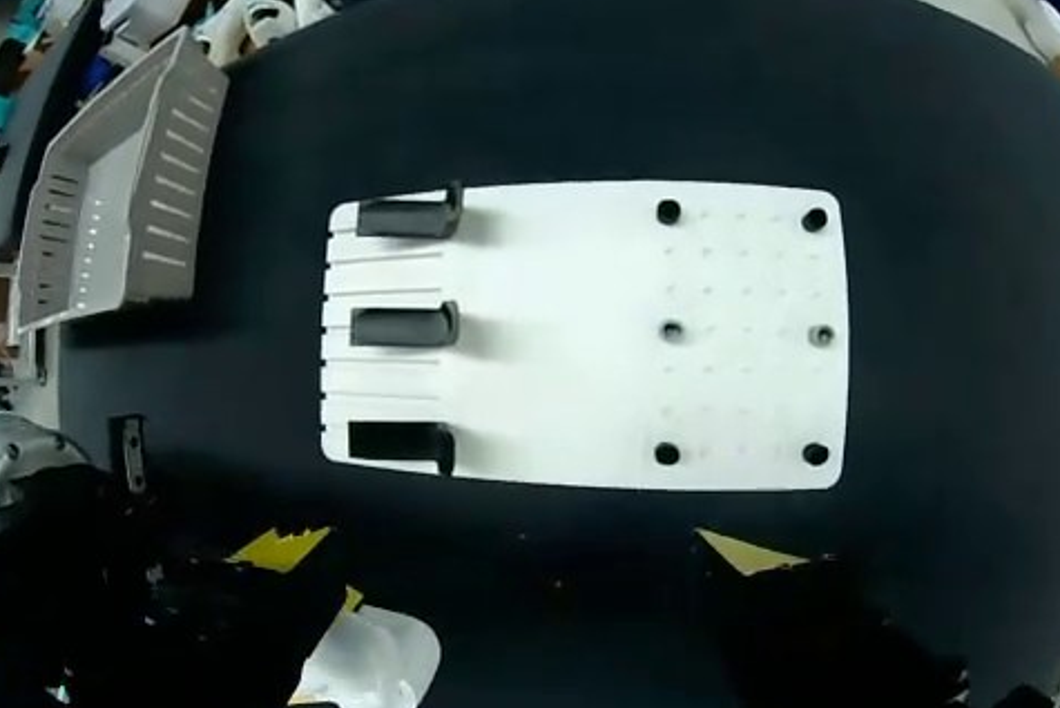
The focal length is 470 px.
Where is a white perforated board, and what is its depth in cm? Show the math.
Pixel: (563, 385)
Edge pixels: (581, 486), (591, 185)
Size in pixels = sqrt((591 - 581)^2 + (486 - 185)^2) = 301 px
Actual size ≈ 15.7 cm
Depth = focal length * actual size / size in pixels = 470 * 15.7 / 301 = 24.5 cm
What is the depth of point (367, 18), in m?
0.282
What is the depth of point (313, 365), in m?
0.283
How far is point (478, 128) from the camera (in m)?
0.257
